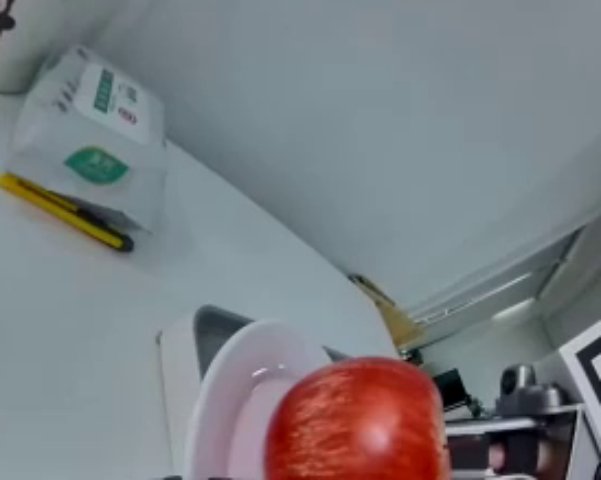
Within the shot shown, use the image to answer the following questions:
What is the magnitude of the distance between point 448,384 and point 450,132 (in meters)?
4.592

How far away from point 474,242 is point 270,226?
3.827 feet

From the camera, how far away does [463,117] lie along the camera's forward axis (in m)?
0.759

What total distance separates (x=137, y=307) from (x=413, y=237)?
1072 millimetres

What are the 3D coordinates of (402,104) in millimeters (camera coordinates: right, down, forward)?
(199, -259, 666)

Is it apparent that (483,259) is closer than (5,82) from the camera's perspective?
No

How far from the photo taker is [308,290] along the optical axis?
1.680 feet

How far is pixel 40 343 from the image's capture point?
4.87 inches

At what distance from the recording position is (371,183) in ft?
2.708

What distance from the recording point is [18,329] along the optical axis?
11.7 centimetres

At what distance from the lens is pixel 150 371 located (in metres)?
0.174

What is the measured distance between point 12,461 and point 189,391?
0.101m

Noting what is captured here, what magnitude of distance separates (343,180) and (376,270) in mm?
561

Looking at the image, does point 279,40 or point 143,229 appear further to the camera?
point 279,40

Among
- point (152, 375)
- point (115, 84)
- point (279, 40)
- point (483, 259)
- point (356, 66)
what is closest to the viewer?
point (152, 375)

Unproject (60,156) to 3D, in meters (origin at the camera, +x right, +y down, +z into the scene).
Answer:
(-0.137, -0.059, 0.168)

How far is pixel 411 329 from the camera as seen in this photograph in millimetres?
2368

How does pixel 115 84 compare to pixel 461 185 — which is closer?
pixel 115 84

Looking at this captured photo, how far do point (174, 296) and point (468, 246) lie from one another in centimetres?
143.5

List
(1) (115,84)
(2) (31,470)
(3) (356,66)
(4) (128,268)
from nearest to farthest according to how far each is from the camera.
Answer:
1. (2) (31,470)
2. (4) (128,268)
3. (1) (115,84)
4. (3) (356,66)

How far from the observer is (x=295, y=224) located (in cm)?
83.5

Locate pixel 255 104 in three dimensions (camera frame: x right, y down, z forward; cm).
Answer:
(-6.3, -22.0, 54.1)

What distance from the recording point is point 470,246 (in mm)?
1444
